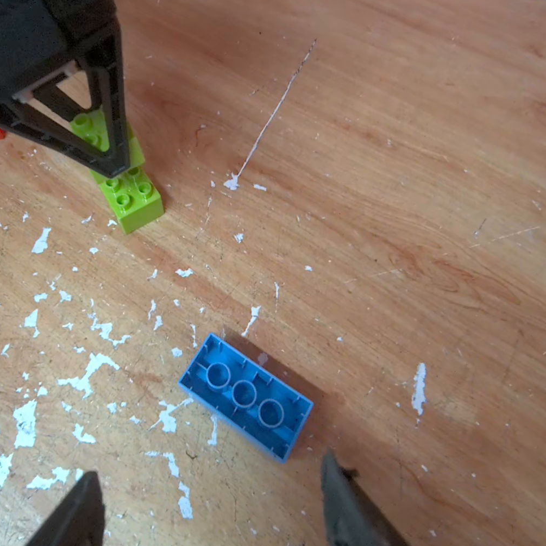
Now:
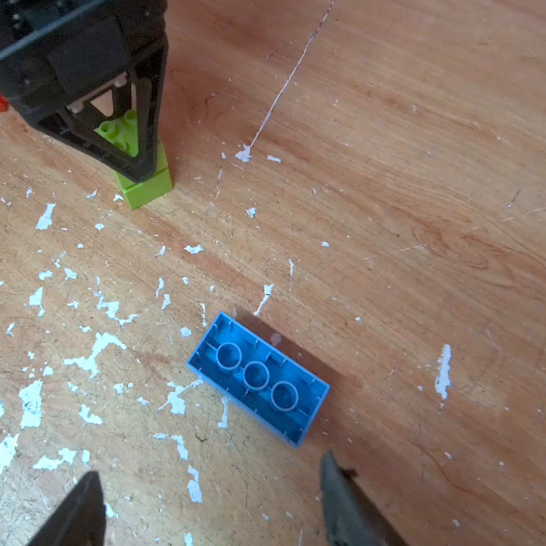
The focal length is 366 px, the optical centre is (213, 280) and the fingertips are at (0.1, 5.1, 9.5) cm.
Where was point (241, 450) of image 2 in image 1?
[230, 466]
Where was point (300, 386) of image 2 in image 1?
[286, 403]
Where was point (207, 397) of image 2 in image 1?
[197, 415]
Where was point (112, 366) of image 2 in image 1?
[106, 386]
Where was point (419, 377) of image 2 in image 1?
[396, 394]
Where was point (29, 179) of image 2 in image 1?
[25, 204]
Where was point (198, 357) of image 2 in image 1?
[189, 377]
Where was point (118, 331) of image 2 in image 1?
[112, 352]
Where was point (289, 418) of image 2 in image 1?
[276, 434]
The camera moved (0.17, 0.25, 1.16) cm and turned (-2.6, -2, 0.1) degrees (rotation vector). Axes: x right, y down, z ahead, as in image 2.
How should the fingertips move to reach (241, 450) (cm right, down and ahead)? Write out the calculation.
Match in image 1: (230, 466)
Lens distortion: small
Corrected for the turn = (230, 466) rotated by (2.6, 2, -0.1) degrees = (243, 446)
Disparity in y = 446 − 450 = -4 px, too small to triangulate
Estimated depth ≈ 18.8 cm
Right of the camera ≈ 1.5 cm
Down from the camera ≈ 8.2 cm
From the fingertips = (right, down, depth) − fingertips = (1.5, 8.2, 18.8) − (0.1, 5.1, 9.5) = (1.4, 3.1, 9.3) cm
Between the fingers? no
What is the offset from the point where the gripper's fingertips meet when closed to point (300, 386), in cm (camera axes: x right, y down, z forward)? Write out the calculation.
Match in image 1: (286, 403)
Lens distortion: small
Corrected for the turn = (286, 403) rotated by (2.6, 2, -0.1) degrees = (298, 385)
Disparity in x = 298 − 300 = -2 px, too small to triangulate
Estimated depth ≈ 18.8 cm
Right of the camera ≈ 4.5 cm
Down from the camera ≈ 5.1 cm
From the fingertips = (right, down, depth) − fingertips = (4.5, 5.1, 18.8) − (0.1, 5.1, 9.5) = (4.4, 0.0, 9.3) cm
Between the fingers? no
